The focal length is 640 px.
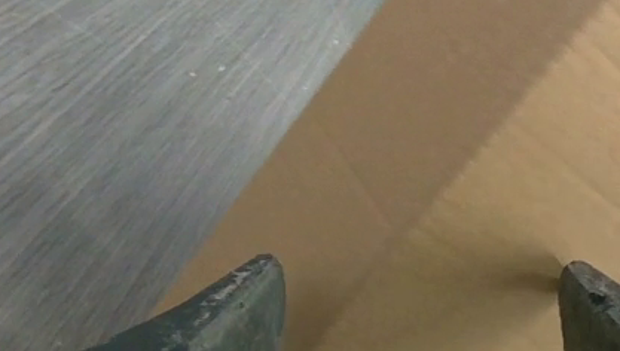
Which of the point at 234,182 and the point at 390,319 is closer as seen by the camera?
the point at 390,319

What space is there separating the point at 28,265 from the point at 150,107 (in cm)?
8.7

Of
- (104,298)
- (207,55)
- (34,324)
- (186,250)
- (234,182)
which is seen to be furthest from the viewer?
(207,55)

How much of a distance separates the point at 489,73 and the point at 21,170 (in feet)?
0.499

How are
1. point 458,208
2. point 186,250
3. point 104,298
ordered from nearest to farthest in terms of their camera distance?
point 458,208 < point 104,298 < point 186,250

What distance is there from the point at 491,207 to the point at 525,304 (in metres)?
0.027

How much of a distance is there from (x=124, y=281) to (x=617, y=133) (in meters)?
0.166

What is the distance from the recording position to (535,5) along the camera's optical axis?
0.424 feet

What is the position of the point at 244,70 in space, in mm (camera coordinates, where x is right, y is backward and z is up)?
(-31, -331, 52)

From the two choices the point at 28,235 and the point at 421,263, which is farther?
the point at 28,235

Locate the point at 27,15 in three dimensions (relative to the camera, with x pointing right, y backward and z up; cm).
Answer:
(-9.5, -24.3, 5.5)

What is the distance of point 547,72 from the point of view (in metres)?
0.120

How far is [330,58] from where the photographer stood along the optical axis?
40.9 cm

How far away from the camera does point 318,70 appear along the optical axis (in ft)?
1.284

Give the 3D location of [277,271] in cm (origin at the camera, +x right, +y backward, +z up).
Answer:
(-0.7, -14.5, -2.1)

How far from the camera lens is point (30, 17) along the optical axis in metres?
0.245

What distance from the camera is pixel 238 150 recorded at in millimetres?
302

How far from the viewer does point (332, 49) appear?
1.365 ft

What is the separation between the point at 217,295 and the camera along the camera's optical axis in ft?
0.393

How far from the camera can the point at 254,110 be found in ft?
1.063

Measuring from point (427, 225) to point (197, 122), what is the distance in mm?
175

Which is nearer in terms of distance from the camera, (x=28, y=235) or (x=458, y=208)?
(x=458, y=208)

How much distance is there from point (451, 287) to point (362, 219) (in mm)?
25
